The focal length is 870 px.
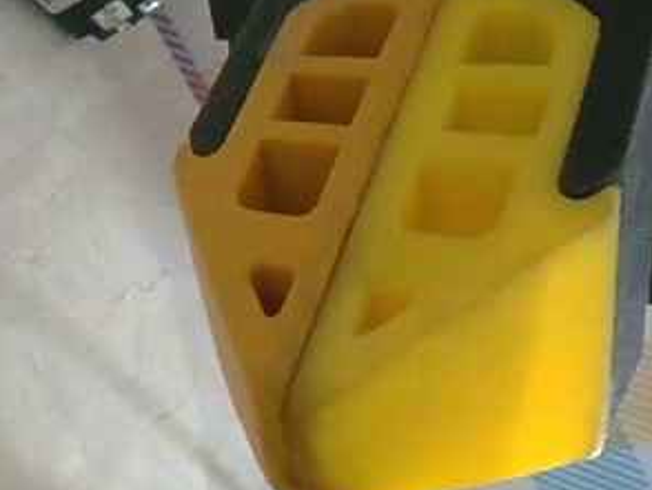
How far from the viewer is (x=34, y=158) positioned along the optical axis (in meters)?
0.436

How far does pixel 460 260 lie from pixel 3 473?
307 mm

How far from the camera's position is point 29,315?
39.1 centimetres

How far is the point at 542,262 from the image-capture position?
0.083m

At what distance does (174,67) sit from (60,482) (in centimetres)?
34.4

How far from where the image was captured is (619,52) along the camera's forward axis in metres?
0.096

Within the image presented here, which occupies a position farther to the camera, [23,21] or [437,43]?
[23,21]

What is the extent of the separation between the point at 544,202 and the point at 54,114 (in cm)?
42.3

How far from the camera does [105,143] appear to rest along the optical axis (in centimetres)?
50.4

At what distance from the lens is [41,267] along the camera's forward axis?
411mm

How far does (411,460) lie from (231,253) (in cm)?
2.8

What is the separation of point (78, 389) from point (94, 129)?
16.6 cm

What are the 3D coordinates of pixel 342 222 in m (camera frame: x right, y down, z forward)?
(0.002, -0.002, 0.091)

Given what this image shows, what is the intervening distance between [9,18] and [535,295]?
445 mm

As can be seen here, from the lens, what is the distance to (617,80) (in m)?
0.093

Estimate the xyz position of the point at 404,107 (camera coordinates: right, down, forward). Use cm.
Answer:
(0.9, -1.5, 9.9)

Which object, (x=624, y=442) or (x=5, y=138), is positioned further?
(x=624, y=442)

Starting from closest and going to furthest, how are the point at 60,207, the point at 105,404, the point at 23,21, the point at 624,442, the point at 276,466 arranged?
1. the point at 276,466
2. the point at 105,404
3. the point at 60,207
4. the point at 23,21
5. the point at 624,442

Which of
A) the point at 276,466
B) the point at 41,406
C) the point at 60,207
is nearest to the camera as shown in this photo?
the point at 276,466

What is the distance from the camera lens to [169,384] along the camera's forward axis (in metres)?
0.470

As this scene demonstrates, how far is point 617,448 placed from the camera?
2.462ft

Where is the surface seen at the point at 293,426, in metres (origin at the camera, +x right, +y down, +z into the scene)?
(-0.003, 0.017, 0.081)

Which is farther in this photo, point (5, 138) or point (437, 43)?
point (5, 138)
